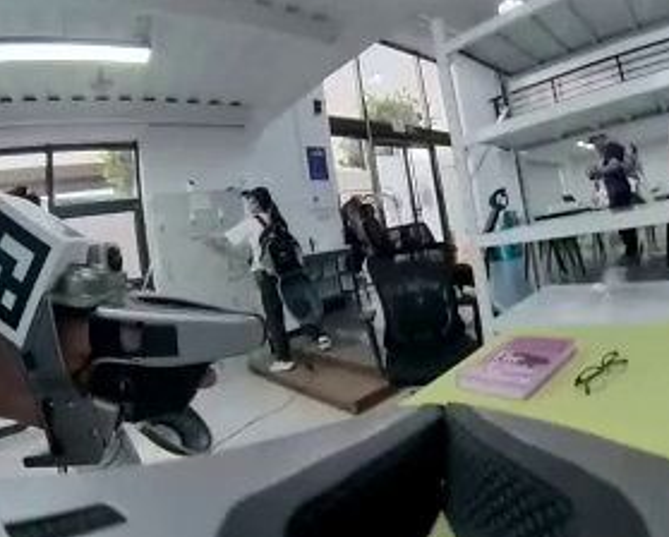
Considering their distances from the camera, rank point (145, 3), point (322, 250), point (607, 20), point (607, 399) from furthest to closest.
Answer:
point (322, 250), point (145, 3), point (607, 20), point (607, 399)

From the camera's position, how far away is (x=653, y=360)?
0.516 meters

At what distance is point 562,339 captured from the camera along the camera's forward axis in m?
0.697

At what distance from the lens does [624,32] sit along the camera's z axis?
3.558 ft

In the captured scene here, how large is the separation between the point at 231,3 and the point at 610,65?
263.86 inches

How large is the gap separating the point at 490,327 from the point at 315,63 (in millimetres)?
2871

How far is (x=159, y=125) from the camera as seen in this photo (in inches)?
156.65

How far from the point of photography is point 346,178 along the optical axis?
5.513 meters

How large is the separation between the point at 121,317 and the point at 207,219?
375.5cm

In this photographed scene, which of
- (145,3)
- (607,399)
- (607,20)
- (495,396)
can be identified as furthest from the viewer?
(145,3)

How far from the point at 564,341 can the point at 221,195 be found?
12.079ft

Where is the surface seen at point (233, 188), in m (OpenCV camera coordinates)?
(-1.089, -0.831, 3.901)

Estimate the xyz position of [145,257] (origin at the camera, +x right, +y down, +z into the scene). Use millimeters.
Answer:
(-2135, -91, 4104)

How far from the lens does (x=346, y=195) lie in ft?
18.069

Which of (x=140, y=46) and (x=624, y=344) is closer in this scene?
(x=624, y=344)

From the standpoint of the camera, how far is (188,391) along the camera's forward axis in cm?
29.0

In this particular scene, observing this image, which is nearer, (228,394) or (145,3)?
(145,3)

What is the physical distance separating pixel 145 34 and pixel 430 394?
3221 millimetres

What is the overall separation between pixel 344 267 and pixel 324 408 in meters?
2.694

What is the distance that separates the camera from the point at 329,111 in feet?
17.572

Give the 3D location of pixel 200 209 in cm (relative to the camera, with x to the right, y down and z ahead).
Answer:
(-136.5, -56.7, 370.8)

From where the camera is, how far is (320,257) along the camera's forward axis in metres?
4.713
